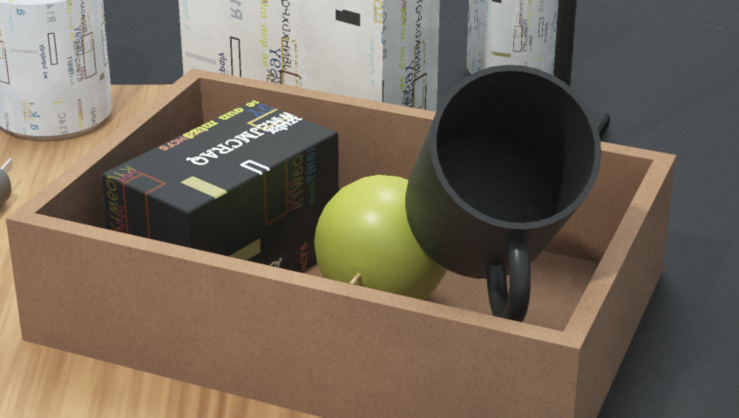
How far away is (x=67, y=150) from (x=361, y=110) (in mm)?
226

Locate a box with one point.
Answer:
(232, 188)

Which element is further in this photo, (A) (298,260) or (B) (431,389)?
(A) (298,260)

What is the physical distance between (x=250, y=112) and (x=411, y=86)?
0.17 meters

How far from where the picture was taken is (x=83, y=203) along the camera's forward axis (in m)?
0.81

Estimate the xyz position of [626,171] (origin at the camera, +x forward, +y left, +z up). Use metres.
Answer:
(0.824, -0.142, 0.020)

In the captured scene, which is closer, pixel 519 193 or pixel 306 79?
pixel 519 193

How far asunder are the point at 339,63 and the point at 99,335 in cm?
27.8

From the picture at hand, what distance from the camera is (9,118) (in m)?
0.99

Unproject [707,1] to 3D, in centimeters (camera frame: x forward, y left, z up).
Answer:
(121.7, -27.6, 17.0)

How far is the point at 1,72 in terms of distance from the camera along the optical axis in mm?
974

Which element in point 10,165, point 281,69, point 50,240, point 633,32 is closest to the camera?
point 50,240

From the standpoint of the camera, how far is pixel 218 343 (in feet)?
2.43

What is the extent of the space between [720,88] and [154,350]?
0.50 m

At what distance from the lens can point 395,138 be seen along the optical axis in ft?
2.86

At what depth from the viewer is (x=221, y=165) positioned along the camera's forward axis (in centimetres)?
79.5

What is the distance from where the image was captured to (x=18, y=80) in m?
0.97

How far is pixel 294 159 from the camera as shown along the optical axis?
80.7 cm
